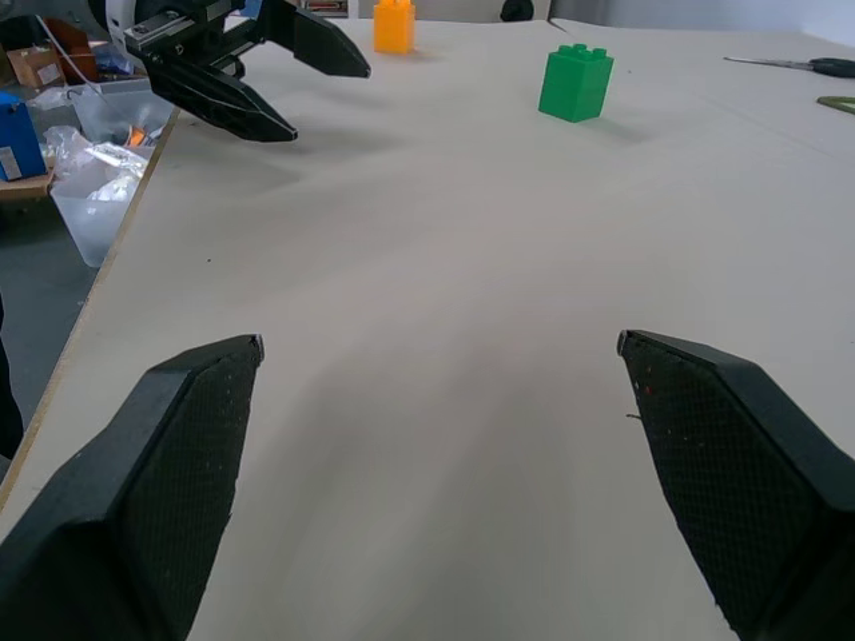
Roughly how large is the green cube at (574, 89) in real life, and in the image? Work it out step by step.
Physical span ~ 5.0 cm
Edges: (567, 121), (584, 44)
Apparent span = sqrt((584 - 567)**2 + (121 - 44)**2) = 79 px
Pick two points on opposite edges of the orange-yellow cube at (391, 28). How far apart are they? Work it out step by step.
Physical span ~ 4.0 cm
Edges: (372, 28), (414, 28)
Apparent span = 414 - 372 = 42 px
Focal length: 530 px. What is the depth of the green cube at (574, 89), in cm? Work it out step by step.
Distance = focal length * physical span / apparent span = 530 * 5.0 / 79 = 33.5 cm
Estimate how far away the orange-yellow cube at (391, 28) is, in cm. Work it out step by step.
Distance = focal length * physical span / apparent span = 530 * 4.0 / 42 = 50.5 cm
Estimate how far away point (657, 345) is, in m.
0.091
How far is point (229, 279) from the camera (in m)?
0.183
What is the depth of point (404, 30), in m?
0.479
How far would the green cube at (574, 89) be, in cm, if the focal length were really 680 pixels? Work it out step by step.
Distance = focal length * physical span / apparent span = 680 * 5.0 / 79 = 43.0 cm
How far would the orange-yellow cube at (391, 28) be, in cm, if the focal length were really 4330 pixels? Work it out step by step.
Distance = focal length * physical span / apparent span = 4330 * 4.0 / 42 = 412.4 cm
